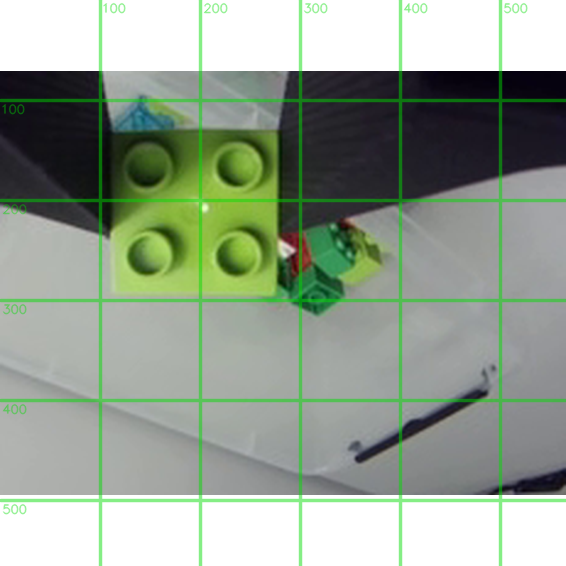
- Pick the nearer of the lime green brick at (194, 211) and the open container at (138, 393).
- The lime green brick
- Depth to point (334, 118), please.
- 7 cm
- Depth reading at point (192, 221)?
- 10 cm
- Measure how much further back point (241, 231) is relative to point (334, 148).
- 3 cm
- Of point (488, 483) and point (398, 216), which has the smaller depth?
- Point (398, 216)
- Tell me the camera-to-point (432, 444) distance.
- 74 cm
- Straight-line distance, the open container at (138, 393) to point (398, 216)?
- 18 cm
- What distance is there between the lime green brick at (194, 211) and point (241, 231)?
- 1 cm
